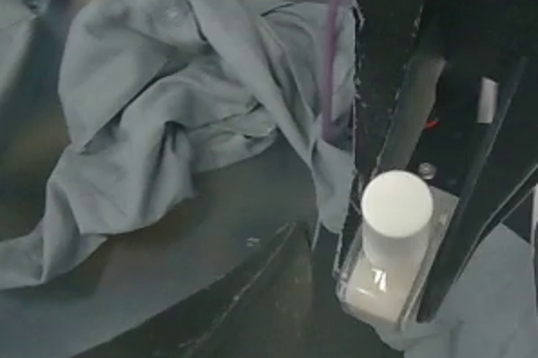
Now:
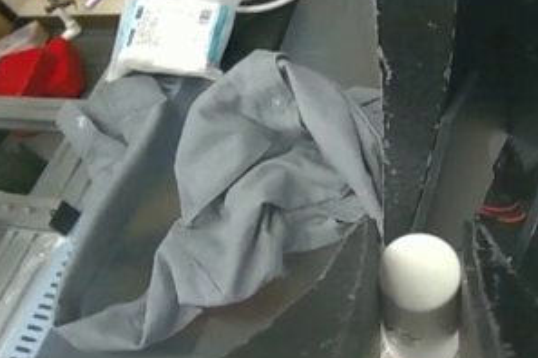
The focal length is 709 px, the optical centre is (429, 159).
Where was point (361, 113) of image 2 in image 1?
[265, 24]
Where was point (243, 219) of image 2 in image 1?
[145, 141]
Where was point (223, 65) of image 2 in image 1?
out of view
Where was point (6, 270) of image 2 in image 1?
out of view
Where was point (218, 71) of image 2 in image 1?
out of view
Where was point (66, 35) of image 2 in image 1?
out of view
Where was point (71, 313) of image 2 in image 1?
out of view
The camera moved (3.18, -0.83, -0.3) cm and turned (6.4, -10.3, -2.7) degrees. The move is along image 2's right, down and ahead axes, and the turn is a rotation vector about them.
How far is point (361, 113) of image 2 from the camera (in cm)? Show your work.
Match in image 1: (265, 24)
Lens distortion: small
With the camera's turn undone = (265, 24) rotated by (-6.4, 10.3, 2.7) degrees = (401, 103)
Disparity in x = 401 - 361 = 40 px
Pixels from centre = 401 - 429 = -28 px
Depth = (focal length × move right - pixels from centre × move ahead) / disparity = (709 × 3.18 - (-28) × (-0.3)) / 40 = (2254.62 - 8.4) / 40 = 2246.22 / 40 = 56.2 cm
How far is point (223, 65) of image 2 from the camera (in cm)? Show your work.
Match in image 1: out of view, so can't triangulate
Depth ≈ 74.8 cm
